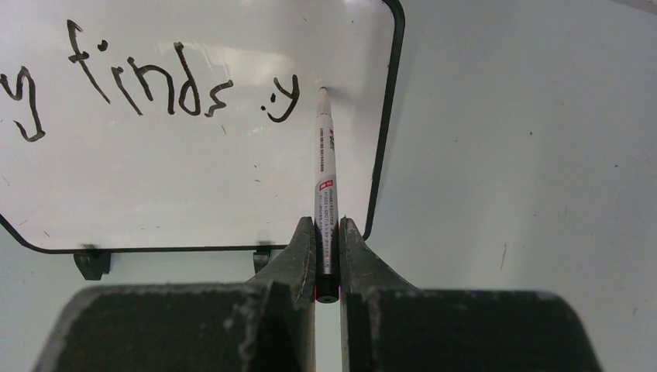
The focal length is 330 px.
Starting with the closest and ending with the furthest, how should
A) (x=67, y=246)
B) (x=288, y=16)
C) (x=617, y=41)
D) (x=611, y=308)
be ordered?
(x=288, y=16) < (x=67, y=246) < (x=611, y=308) < (x=617, y=41)

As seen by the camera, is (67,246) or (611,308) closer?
(67,246)

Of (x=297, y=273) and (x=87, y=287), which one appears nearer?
(x=297, y=273)

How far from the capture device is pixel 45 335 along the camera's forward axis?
11.78 inches

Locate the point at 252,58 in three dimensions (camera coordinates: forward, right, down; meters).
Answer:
(0.194, -0.046, -0.075)

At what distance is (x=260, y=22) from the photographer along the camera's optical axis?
0.597 feet

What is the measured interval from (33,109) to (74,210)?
0.089 m

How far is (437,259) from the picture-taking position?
0.321m

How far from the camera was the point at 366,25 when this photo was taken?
0.187 metres

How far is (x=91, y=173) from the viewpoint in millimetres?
239

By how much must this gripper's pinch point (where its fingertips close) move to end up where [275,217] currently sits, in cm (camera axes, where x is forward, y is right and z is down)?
(13.1, -4.7, 0.8)

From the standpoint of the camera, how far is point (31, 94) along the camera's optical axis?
7.76 inches

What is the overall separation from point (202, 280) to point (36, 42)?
0.216 metres

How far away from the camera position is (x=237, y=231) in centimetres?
28.9

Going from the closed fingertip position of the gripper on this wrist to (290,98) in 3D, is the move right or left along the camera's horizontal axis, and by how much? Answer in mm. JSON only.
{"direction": "left", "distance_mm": 25}

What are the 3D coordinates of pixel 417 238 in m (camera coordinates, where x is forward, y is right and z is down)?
(0.324, 0.083, 0.050)

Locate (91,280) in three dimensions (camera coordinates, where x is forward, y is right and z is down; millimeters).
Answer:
(307, -223, 87)

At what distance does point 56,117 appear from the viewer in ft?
0.682

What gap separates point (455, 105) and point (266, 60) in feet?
0.733

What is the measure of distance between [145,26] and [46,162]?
0.428 ft

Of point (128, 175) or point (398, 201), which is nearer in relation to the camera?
point (128, 175)

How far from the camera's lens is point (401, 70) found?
348mm

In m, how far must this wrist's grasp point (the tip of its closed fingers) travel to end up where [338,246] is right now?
0.041

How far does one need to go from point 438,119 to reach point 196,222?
0.827ft

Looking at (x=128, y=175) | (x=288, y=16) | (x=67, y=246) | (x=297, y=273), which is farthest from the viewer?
(x=67, y=246)

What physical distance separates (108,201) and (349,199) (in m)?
0.188

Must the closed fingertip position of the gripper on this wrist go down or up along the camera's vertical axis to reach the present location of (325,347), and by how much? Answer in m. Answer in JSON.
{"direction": "down", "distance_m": 0.032}
